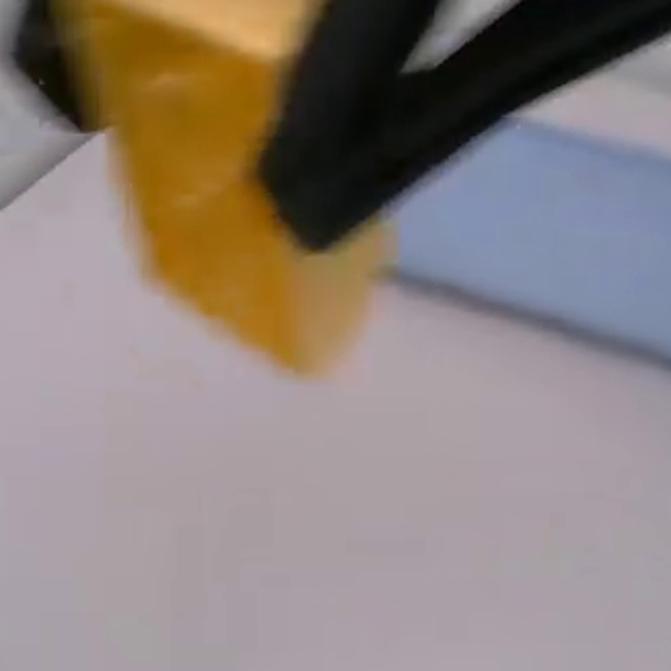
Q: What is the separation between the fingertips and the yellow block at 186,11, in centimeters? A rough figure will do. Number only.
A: 7
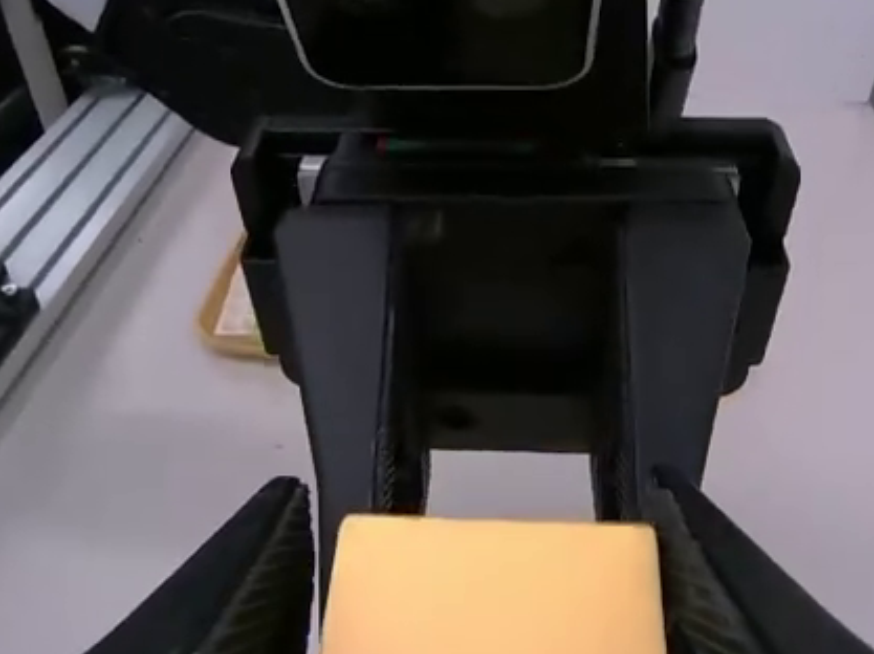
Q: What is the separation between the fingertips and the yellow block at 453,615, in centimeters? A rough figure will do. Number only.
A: 2
